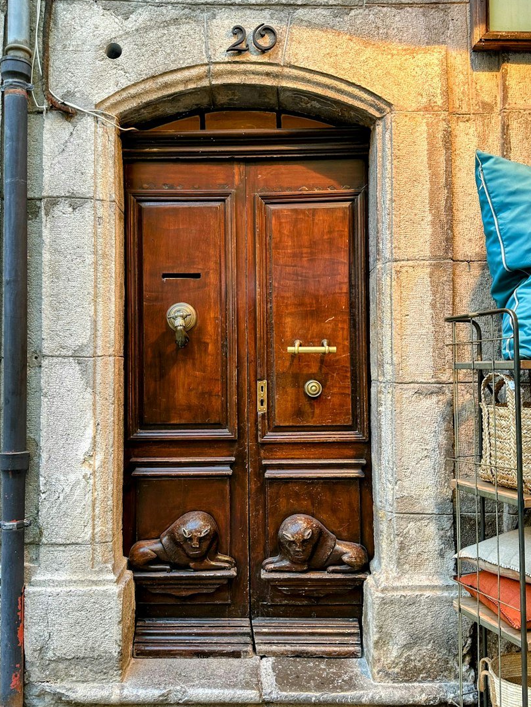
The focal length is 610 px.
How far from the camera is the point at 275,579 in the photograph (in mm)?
3337

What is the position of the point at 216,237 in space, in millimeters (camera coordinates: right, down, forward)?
(-271, -645, 3417)

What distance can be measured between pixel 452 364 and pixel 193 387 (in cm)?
138

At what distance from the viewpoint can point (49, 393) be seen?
308cm

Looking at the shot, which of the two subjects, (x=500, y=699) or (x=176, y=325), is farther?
(x=176, y=325)

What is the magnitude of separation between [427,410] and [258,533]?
1145 mm

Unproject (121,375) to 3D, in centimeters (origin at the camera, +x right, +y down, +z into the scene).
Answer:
(-78, 12, 328)

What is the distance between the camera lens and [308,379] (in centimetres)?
340

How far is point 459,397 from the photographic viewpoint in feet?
10.3

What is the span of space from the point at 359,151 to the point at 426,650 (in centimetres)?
263

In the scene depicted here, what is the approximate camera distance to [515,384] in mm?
2379

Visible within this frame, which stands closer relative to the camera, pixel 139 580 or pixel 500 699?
pixel 500 699

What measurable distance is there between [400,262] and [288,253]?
63 centimetres

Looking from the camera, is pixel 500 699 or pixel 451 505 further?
pixel 451 505

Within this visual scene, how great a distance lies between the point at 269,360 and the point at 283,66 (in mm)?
1536

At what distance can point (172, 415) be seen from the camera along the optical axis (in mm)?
3386

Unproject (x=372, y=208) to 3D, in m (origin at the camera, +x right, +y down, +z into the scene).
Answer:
(0.58, -0.78, 3.33)

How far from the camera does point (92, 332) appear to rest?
3.09m

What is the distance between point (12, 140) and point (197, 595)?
256 centimetres

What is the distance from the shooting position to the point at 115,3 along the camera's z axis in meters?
3.15

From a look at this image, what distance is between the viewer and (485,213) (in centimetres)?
282
